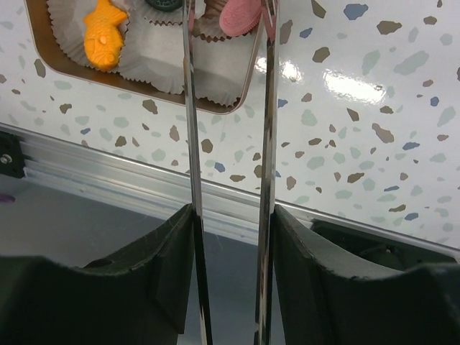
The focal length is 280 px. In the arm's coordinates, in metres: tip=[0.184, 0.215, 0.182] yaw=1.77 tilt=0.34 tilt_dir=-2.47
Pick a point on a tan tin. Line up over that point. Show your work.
Tan tin: pixel (248, 79)
Spot straight below the gripper: (262, 103)
Offset right in the image ≈ -0.009 m
Offset up in the image ≈ 0.037 m
Image right, in the arm's axes = (cos(yaw), sin(yaw)) = (cos(1.77), sin(1.77)) = (-0.198, 0.980)
Image up, in the arm's axes = (-sin(yaw), cos(yaw)) = (-0.980, -0.198)
Move = offset right × image right + offset up × image up = -0.009 × (-0.198, 0.980) + 0.037 × (-0.980, -0.198) = (-0.034, -0.016) m
Target = tip + move = (0.184, 0.215) + (-0.034, -0.016) = (0.150, 0.199) m
Length of the move = √((-0.034)² + (-0.016)²) = 0.038 m
Lined up already (within 0.02 m)? 0.038 ≥ 0.02, so no
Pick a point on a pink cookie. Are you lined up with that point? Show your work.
Pink cookie: pixel (237, 18)
Spot straight below the gripper: (262, 103)
Offset right in the image ≈ -0.019 m
Offset up in the image ≈ 0.081 m
Image right, in the arm's axes = (cos(yaw), sin(yaw)) = (cos(1.77), sin(1.77)) = (-0.198, 0.980)
Image up, in the arm's axes = (-sin(yaw), cos(yaw)) = (-0.980, -0.198)
Move = offset right × image right + offset up × image up = -0.019 × (-0.198, 0.980) + 0.081 × (-0.980, -0.198) = (-0.076, -0.035) m
Target = tip + move = (0.184, 0.215) + (-0.076, -0.035) = (0.108, 0.180) m
Length of the move = √((-0.076)² + (-0.035)²) = 0.084 m
Lined up (within 0.02 m)? 0.084 ≥ 0.02, so no
